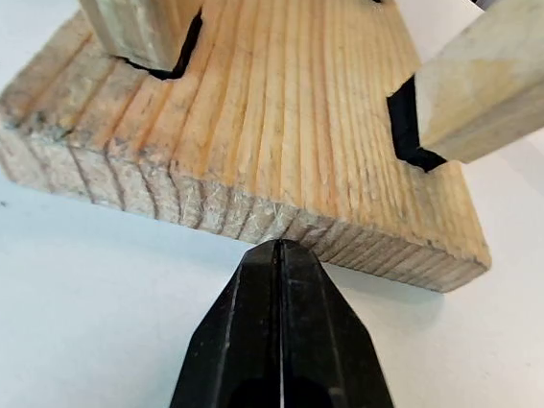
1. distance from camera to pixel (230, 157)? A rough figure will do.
8 cm.
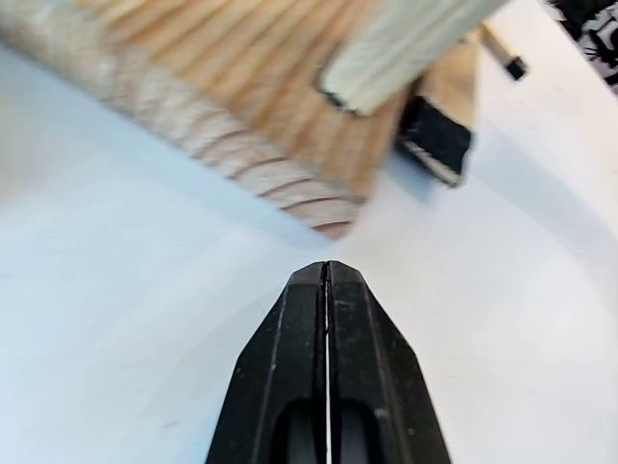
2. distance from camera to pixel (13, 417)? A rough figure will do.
7 cm.
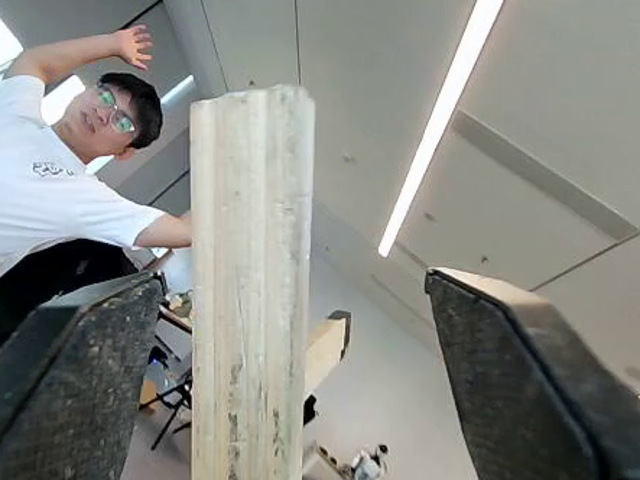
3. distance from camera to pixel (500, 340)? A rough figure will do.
7 cm.
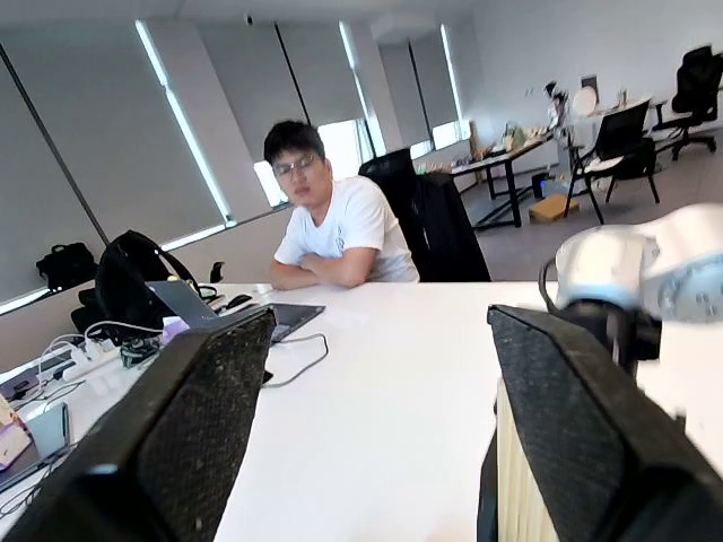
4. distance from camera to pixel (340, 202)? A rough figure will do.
107 cm.
